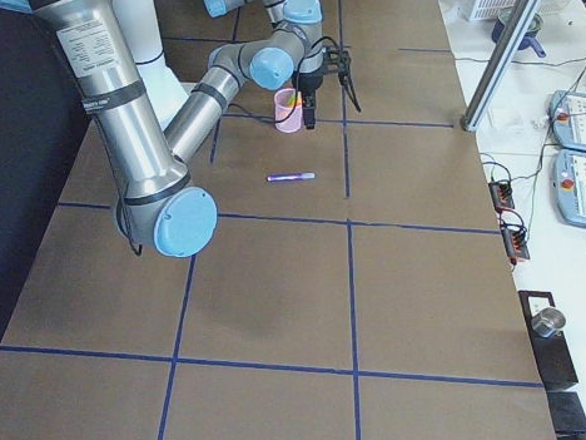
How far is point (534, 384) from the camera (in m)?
0.986
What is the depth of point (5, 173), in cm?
117.3
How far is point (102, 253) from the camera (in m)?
1.183
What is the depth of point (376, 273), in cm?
114.9
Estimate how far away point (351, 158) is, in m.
1.380
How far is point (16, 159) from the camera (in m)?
1.225
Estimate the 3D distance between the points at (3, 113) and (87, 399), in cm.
71.0
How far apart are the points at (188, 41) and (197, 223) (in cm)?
117.8
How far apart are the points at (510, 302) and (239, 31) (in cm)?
131.7
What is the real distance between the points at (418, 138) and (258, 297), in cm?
73.5
